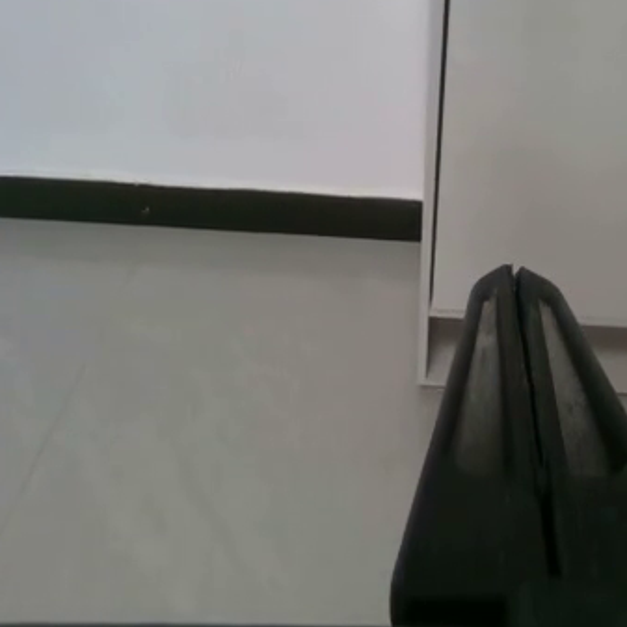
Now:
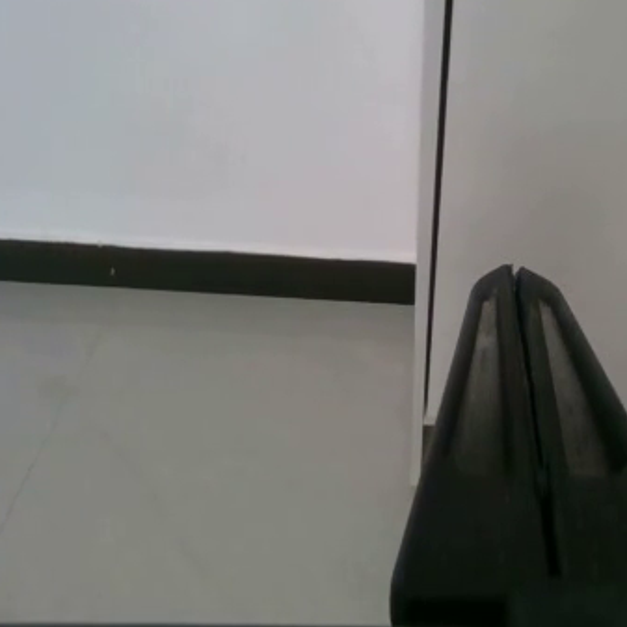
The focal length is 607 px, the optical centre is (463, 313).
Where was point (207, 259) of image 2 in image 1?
[233, 197]
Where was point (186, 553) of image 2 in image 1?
[225, 439]
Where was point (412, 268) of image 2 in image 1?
[418, 205]
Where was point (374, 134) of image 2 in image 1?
[385, 77]
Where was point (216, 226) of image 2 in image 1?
[242, 165]
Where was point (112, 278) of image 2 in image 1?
[146, 215]
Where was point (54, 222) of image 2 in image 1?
[96, 162]
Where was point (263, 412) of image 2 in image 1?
[286, 327]
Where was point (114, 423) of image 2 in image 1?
[154, 337]
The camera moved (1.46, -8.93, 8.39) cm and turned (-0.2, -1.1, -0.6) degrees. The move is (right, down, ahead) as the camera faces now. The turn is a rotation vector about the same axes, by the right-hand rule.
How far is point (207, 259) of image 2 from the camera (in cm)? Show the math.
Match in image 1: (233, 197)
Lens distortion: small
Without the rotation = (233, 197) rotated by (0.2, 1.1, 0.6) degrees = (247, 193)
Parallax in y = 193 - 259 = -66 px
Pixels from centre = 193 - 313 = -120 px
Depth = (focal length · move down - pixels from centre · move ahead) / parallax = (607 · (-8.93) - (-120) · 8.39) / (-66) = (-5420.51 - (-1006.8)) / (-66) = -4413.71 / (-66) = 66.9 cm
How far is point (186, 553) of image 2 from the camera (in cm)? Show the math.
Match in image 1: (225, 439)
Lens distortion: small
Without the rotation = (225, 439) rotated by (0.2, 1.1, 0.6) degrees = (237, 433)
Parallax in y = 433 - 553 = -120 px
Pixels from centre = 433 - 313 = 120 px
Depth = (focal length · move down - pixels from centre · move ahead) / parallax = (607 · (-8.93) - 120 · 8.39) / (-120) = (-5420.51 - 1006.8) / (-120) = -6427.31 / (-120) = 53.6 cm
